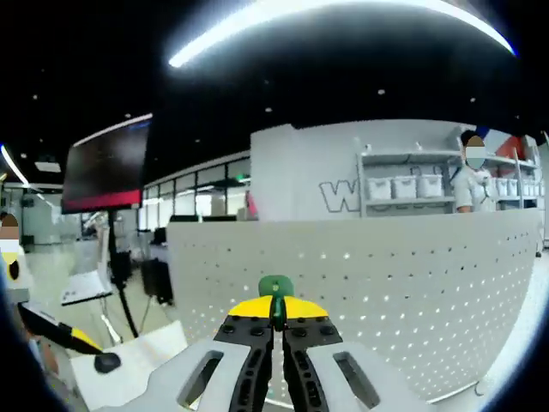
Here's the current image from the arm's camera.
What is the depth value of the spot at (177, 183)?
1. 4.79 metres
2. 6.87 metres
1.
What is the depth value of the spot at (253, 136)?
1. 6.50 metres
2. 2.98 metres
2.
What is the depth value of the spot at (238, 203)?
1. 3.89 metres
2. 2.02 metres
1.
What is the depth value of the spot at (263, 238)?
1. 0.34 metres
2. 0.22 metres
2.
